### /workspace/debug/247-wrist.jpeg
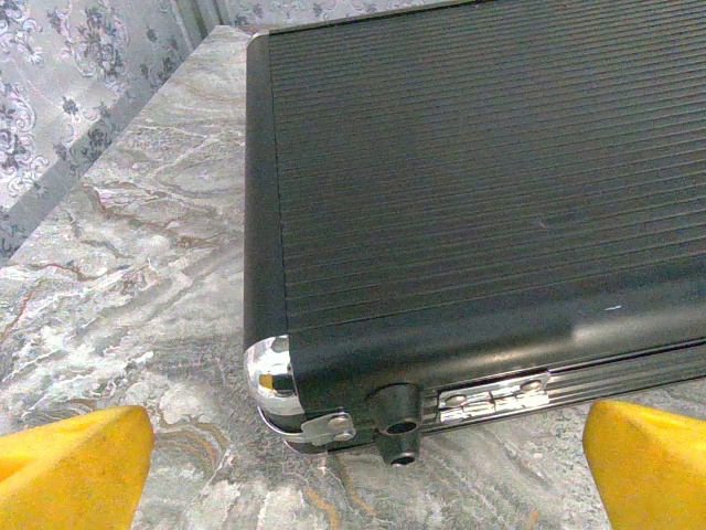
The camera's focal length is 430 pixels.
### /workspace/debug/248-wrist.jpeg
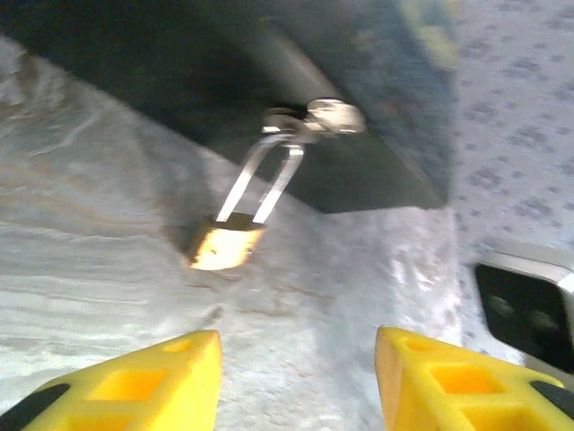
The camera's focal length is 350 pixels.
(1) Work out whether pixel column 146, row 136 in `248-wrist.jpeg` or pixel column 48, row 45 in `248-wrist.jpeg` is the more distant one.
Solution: pixel column 146, row 136 in `248-wrist.jpeg`
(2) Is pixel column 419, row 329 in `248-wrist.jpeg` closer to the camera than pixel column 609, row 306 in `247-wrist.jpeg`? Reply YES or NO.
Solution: NO
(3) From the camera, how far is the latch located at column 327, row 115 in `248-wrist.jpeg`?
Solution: approximately 125 millimetres
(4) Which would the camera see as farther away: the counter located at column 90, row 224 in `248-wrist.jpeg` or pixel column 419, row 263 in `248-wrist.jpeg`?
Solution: pixel column 419, row 263 in `248-wrist.jpeg`
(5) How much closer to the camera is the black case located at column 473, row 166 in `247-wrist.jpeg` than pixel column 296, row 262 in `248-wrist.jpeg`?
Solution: 85 millimetres
